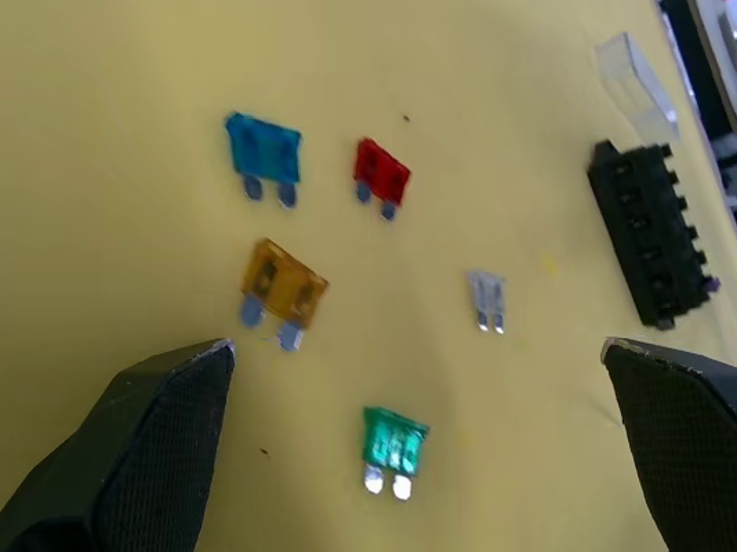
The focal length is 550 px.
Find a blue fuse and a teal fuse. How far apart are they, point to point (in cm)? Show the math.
Blue fuse: pixel (262, 146), depth ≈ 12.5 cm
Teal fuse: pixel (394, 439), depth ≈ 12.9 cm
Gap across the image ≈ 7.4 cm
Depth gap = 12.9 - 12.5 = 0.4 cm
Distance = √(gap across the image² + depth gap²) = √(7.4² + 0.4²) = 7.4 cm
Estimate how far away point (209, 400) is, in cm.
8.8
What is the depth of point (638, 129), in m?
0.388
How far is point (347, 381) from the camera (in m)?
0.127
